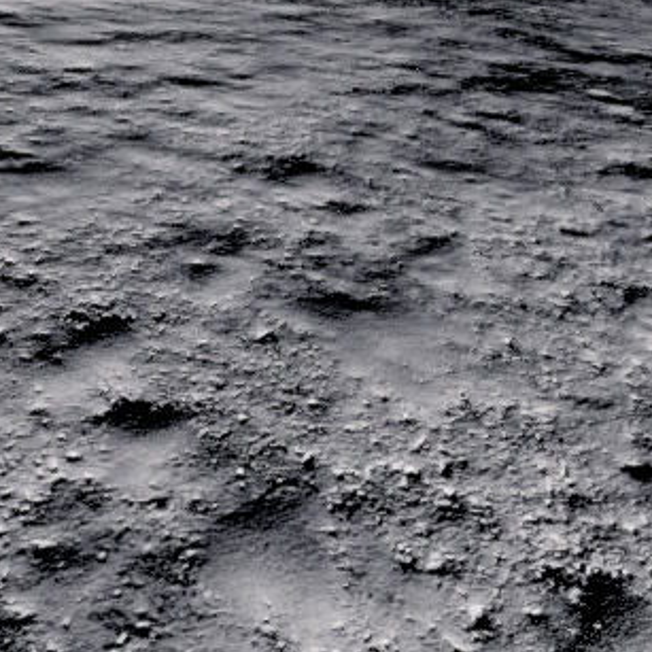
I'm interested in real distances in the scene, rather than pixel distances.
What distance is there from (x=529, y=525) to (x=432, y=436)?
891 millimetres

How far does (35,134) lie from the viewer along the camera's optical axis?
8334mm

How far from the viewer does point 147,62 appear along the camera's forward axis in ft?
36.3

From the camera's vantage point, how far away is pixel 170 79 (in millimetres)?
10631

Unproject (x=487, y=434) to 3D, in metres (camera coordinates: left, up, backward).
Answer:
(-1.24, -0.81, -5.96)

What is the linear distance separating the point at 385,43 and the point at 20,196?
9688mm

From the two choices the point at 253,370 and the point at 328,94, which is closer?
the point at 253,370

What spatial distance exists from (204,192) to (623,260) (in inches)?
200

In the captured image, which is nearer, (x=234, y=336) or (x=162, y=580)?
(x=162, y=580)

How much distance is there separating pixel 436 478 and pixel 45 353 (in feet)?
10.6

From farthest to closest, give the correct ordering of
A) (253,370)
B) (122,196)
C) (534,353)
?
(122,196) → (534,353) → (253,370)

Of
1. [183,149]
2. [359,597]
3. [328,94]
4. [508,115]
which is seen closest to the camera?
[359,597]

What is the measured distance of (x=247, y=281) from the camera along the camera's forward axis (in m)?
6.81

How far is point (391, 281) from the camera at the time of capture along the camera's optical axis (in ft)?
24.1

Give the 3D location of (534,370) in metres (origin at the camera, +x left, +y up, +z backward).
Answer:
(-1.83, -0.34, -6.73)

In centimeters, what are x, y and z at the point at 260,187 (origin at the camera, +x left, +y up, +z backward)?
(83, 174, -830)

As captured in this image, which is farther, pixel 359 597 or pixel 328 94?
pixel 328 94

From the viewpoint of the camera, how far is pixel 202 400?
217 inches

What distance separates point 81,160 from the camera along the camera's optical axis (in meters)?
8.04

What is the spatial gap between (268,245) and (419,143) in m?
4.09

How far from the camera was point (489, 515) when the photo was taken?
17.5 feet

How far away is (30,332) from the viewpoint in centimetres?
563

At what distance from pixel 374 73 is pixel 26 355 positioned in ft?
30.6
